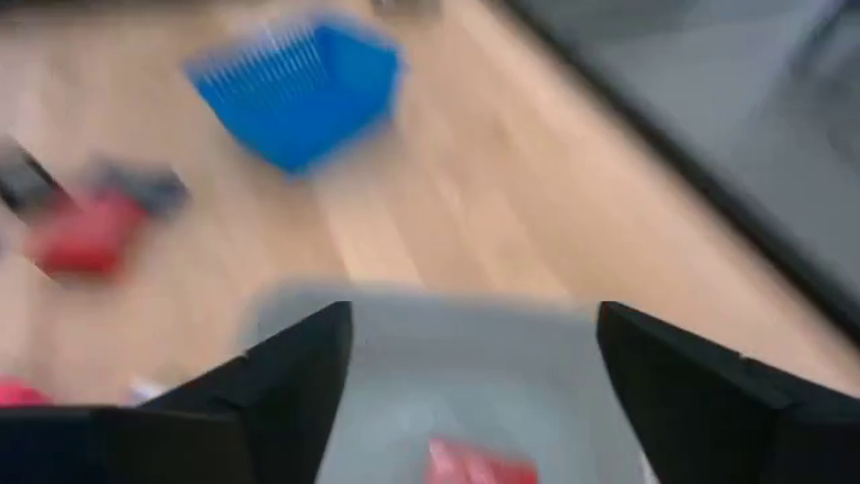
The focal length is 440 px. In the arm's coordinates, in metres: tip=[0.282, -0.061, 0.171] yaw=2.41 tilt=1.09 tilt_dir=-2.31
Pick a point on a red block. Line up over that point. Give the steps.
Red block: pixel (82, 235)
Where the gripper would land: below the image
Offset right in the image ~ -0.242 m
Offset up in the image ~ 0.135 m
Image right, in the arm's axes = (cos(yaw), sin(yaw)) = (cos(2.41), sin(2.41)) = (-0.744, 0.668)
Image up, in the arm's axes = (-sin(yaw), cos(yaw)) = (-0.668, -0.744)
Move = offset right * image right + offset up * image up = -0.242 * (-0.744, 0.668) + 0.135 * (-0.668, -0.744) = (0.090, -0.262) m
Goal = tip + move = (0.282, -0.061) + (0.090, -0.262) = (0.372, -0.323) m
Distance to move = sqrt(0.090**2 + (-0.262)**2) = 0.277 m
Already lined up (within 0.02 m)? 0.277 >= 0.02, so no
